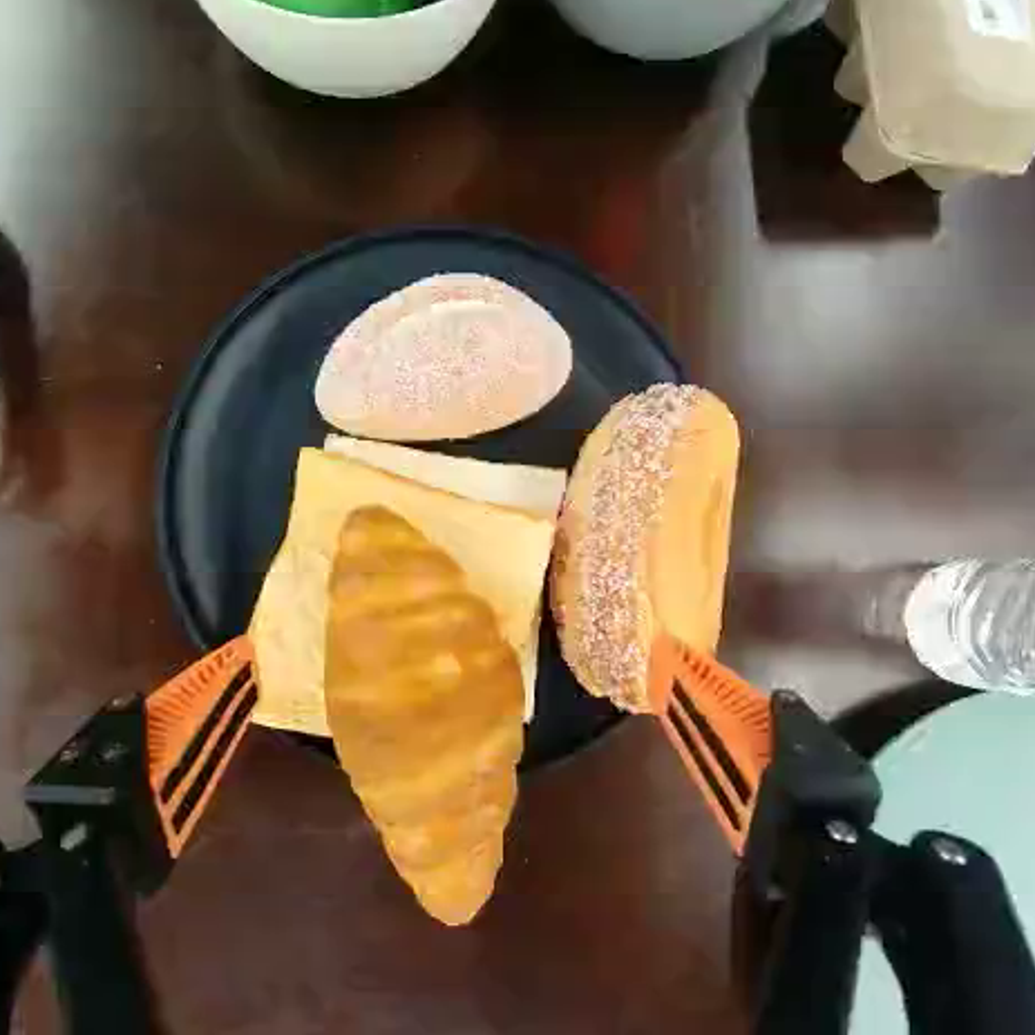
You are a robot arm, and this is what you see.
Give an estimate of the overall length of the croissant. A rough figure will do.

Probably 13 centimetres.

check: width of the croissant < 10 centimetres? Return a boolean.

true

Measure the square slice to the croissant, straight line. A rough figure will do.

Best guess: 8 centimetres.

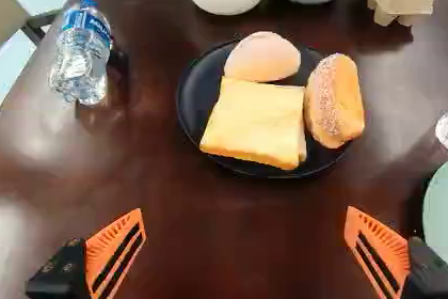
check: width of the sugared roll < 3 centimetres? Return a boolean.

false

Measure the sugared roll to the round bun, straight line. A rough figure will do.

Best guess: 12 centimetres.

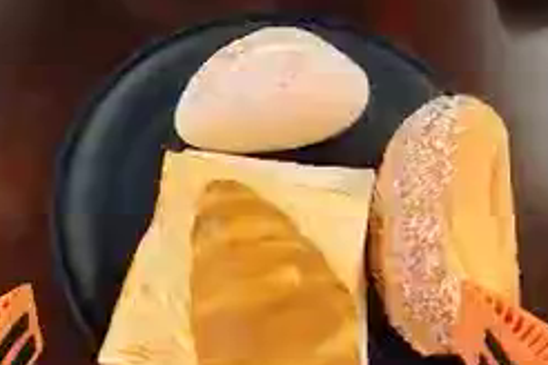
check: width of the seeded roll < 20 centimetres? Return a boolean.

true

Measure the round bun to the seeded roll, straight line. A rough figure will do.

Best guess: 11 centimetres.

